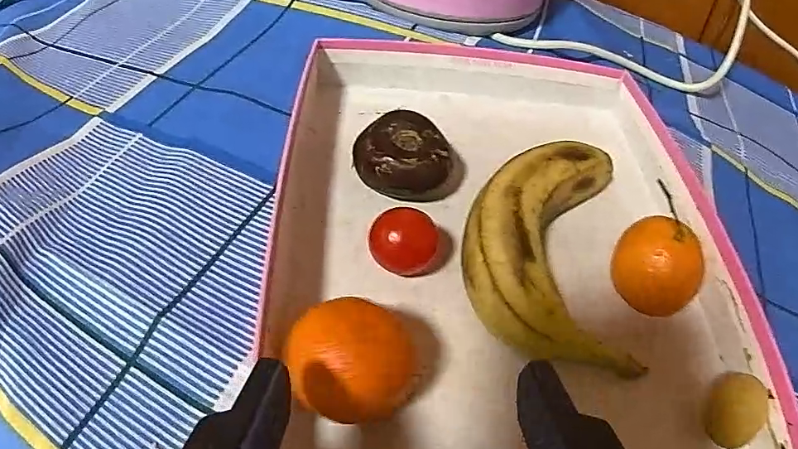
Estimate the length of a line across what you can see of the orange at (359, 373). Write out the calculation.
Actual size ≈ 3.8 cm
Edges: (333, 299), (377, 422)
Size in the image = √((377 − 333)² + (422 − 299)²) = 131 px
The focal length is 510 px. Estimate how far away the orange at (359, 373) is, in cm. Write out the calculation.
Depth = focal length × actual size ÷ size in the image = 510 × 3.8 ÷ 131 = 14.8 cm
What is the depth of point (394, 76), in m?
0.277
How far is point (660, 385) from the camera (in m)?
0.175
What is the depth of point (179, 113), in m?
0.260
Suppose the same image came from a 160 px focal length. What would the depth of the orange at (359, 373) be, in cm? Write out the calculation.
Depth = focal length × actual size ÷ size in the image = 160 × 3.8 ÷ 131 = 4.6 cm
